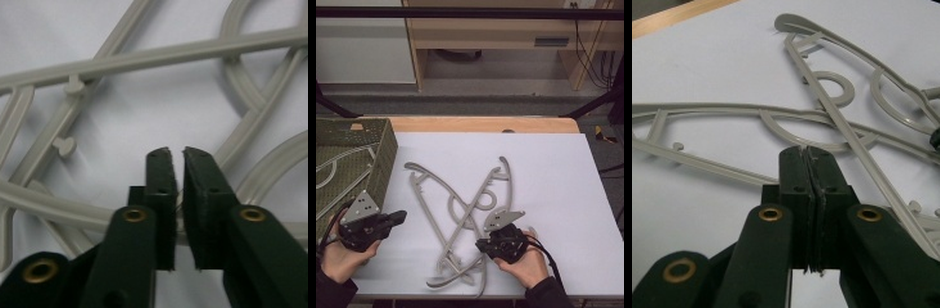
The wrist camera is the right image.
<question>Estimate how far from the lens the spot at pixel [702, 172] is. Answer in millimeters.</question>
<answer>249 millimeters.</answer>
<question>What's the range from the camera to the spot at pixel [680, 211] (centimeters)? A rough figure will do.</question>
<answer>22 centimeters.</answer>
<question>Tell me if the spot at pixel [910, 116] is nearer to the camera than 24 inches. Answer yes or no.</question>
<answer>Yes.</answer>
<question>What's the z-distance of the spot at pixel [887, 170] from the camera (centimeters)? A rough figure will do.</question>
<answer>26 centimeters.</answer>
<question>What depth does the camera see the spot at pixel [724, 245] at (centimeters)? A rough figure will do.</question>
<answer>21 centimeters.</answer>
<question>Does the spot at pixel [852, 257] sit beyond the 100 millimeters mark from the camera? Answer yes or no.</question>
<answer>No.</answer>
